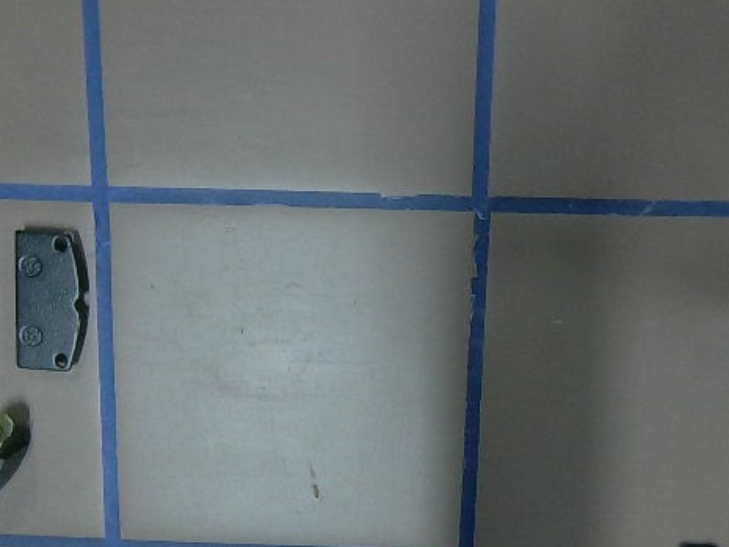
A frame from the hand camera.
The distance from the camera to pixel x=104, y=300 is 48 centimeters.
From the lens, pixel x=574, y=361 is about 47 centimeters away.
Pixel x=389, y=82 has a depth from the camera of 45 centimeters.
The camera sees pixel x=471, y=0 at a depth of 44 centimeters.
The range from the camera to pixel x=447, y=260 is 46 centimeters.
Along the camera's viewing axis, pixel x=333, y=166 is 46 centimeters out.
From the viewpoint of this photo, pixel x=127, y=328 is 48 centimeters away.
